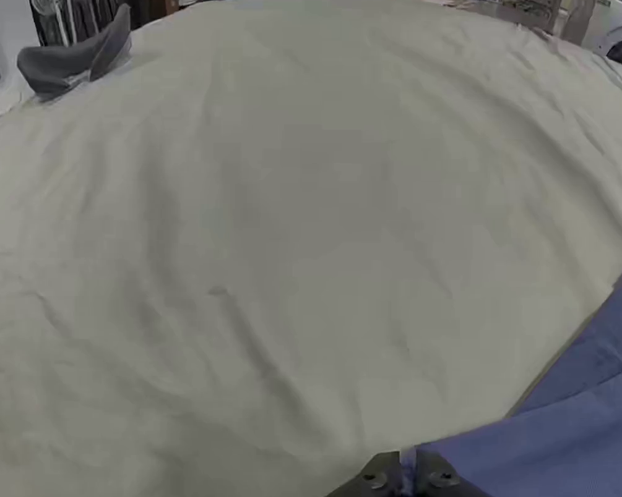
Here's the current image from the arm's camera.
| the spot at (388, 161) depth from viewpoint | 23.0 cm |
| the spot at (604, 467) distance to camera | 10.0 cm |
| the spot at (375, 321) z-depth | 15.6 cm |
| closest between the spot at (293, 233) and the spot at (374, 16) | The spot at (293, 233) |
